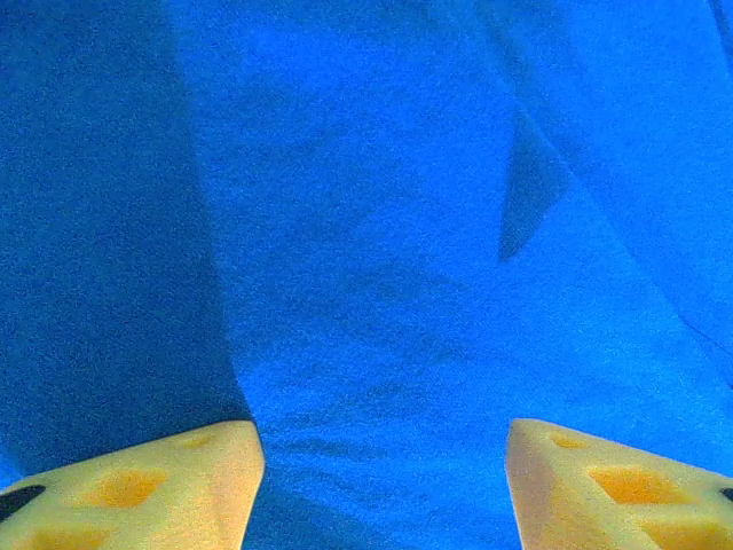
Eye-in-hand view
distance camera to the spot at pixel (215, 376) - 3 in
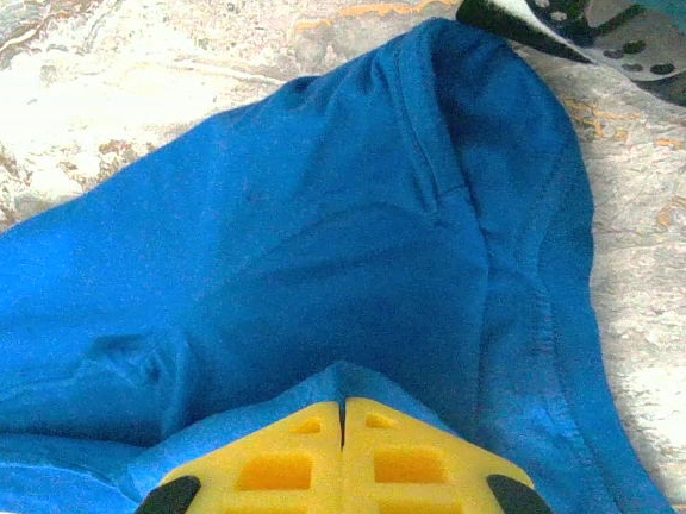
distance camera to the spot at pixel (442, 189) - 7 in
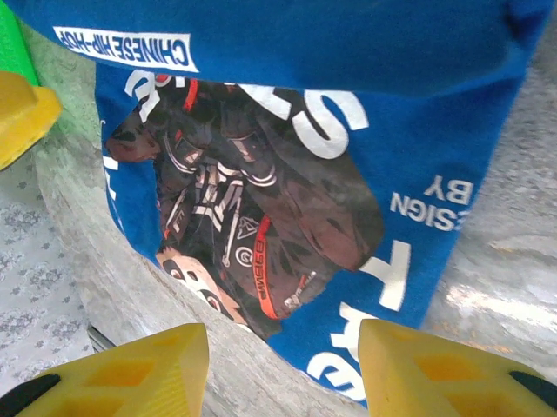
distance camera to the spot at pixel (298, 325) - 6 in
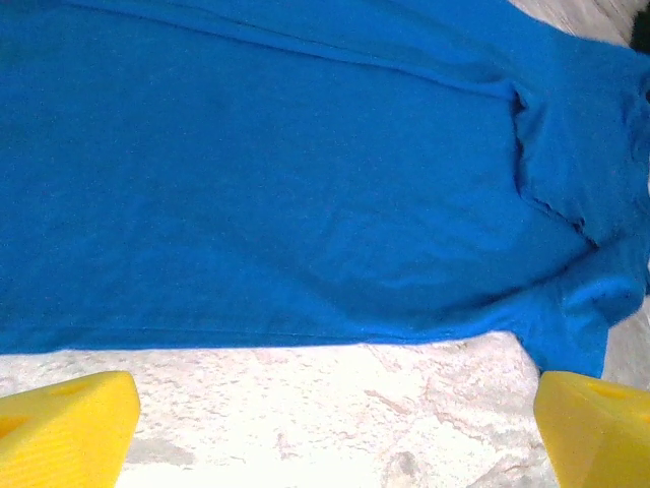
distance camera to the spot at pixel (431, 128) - 13 in
